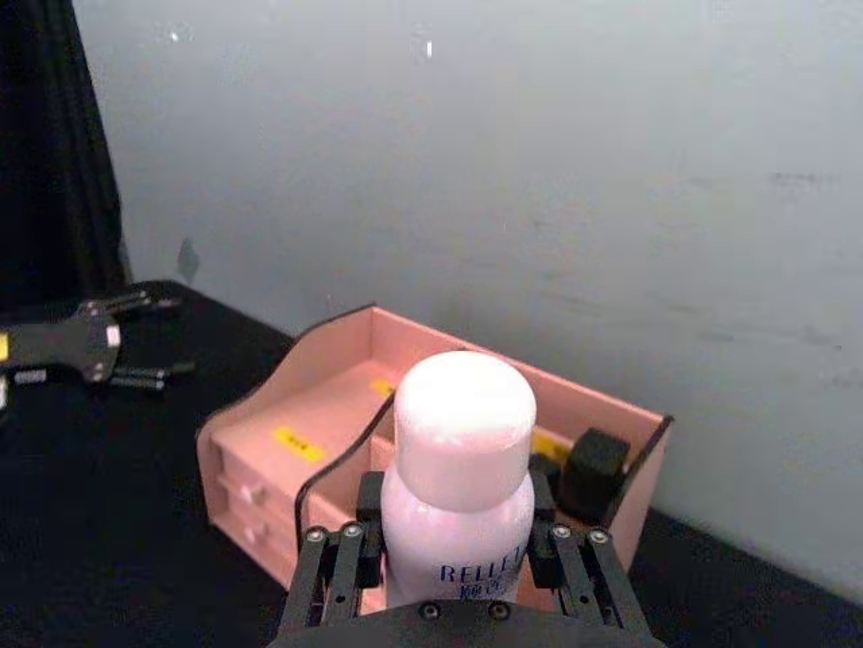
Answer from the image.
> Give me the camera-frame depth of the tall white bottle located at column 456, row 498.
11.8 centimeters from the camera.
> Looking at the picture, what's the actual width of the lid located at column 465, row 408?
It measures about 3.0 centimeters.
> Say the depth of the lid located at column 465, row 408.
It's 11.4 centimeters away.
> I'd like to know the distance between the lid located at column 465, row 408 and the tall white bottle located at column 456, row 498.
It's about 2.2 centimeters.
